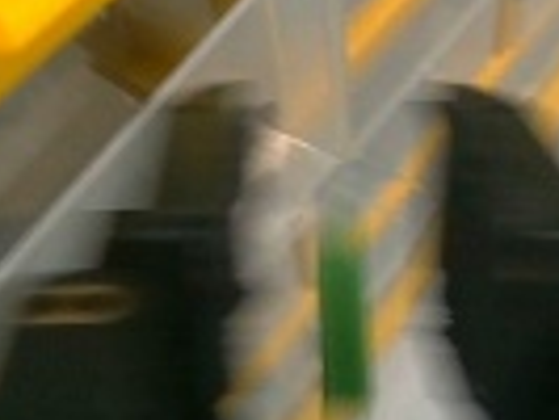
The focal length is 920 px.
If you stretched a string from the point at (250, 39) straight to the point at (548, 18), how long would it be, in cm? Around 5.0 cm, point to point.
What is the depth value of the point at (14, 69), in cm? About 13.3 cm.
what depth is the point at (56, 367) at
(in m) It's roughly 0.068 m from the lens.
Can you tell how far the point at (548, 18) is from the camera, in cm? That's 14.8 cm.
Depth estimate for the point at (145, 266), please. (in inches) Its depth is about 3.3 in.
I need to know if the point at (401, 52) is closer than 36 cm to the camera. Yes
